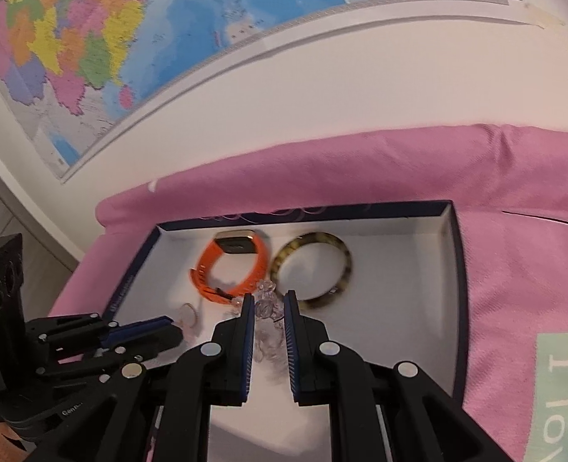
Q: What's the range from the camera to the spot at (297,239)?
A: Roughly 20.1 centimeters.
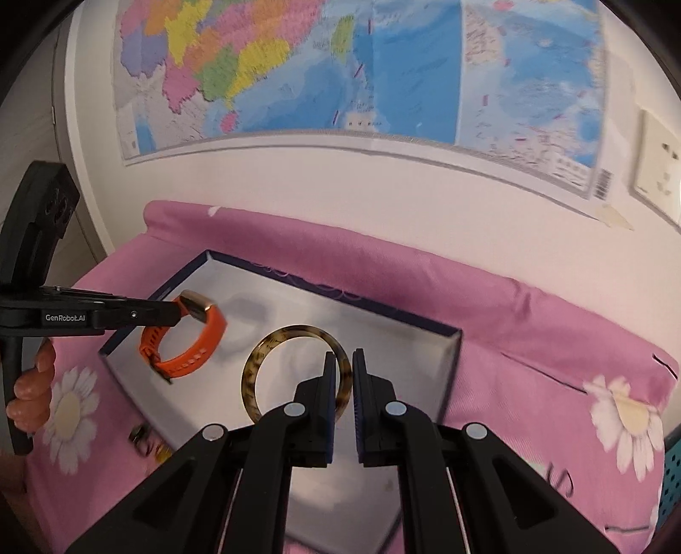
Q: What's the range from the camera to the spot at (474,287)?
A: Roughly 23.6 centimeters.
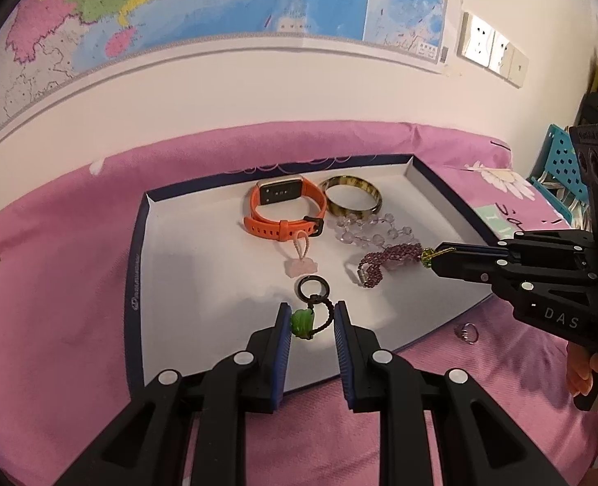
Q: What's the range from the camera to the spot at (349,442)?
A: Roughly 10.6 centimeters.
